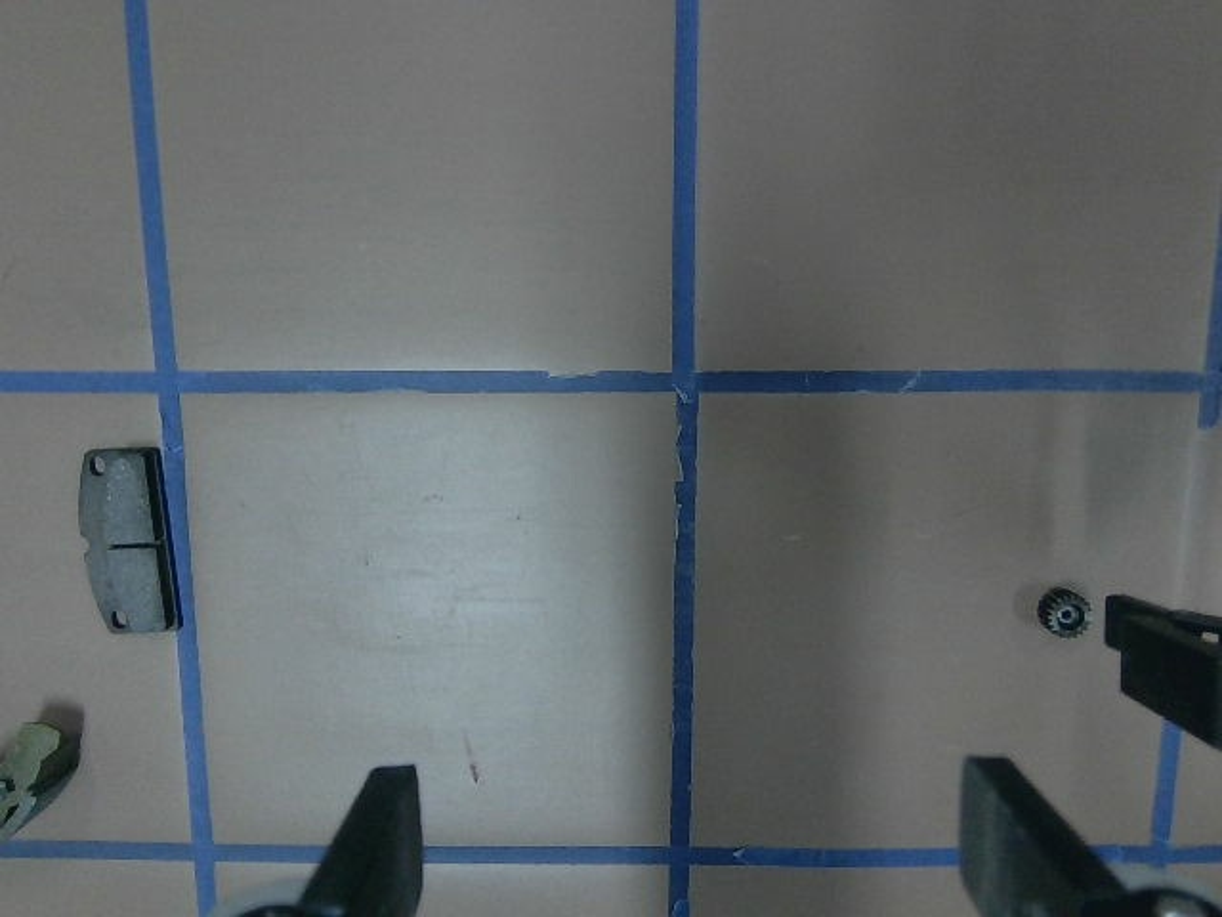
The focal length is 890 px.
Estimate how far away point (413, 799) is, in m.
0.142
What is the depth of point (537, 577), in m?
0.425
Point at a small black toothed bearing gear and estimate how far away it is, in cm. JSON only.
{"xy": [1062, 610], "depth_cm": 41.7}
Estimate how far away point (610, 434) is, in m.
0.414
